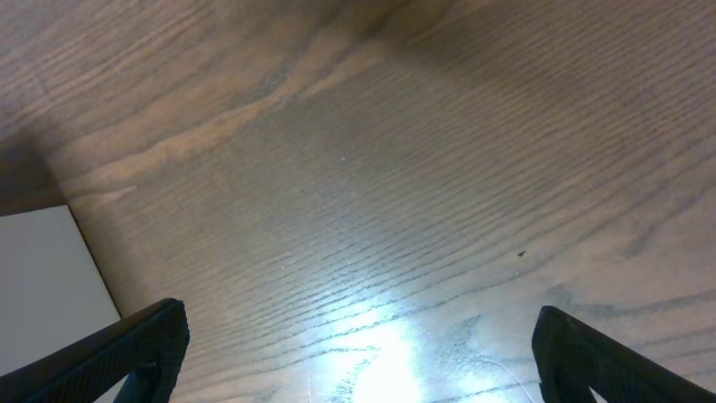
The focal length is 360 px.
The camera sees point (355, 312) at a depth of 25.5cm.
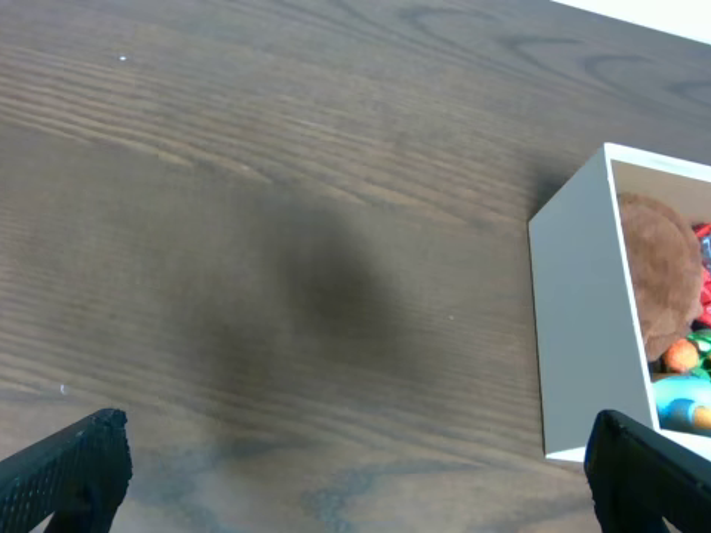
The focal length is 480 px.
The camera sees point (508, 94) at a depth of 47.2cm.
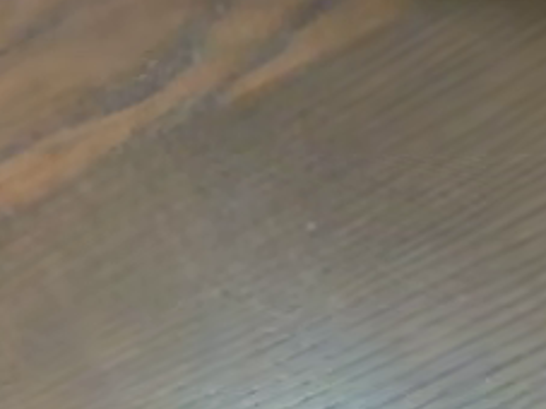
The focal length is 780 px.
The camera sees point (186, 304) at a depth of 25.5cm.
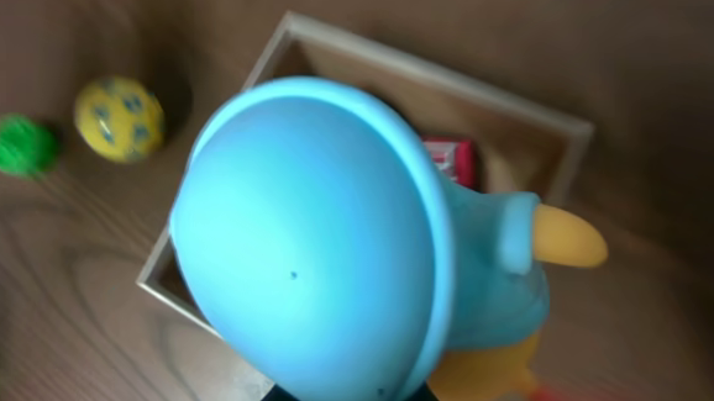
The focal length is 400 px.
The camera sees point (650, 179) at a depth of 29.1cm.
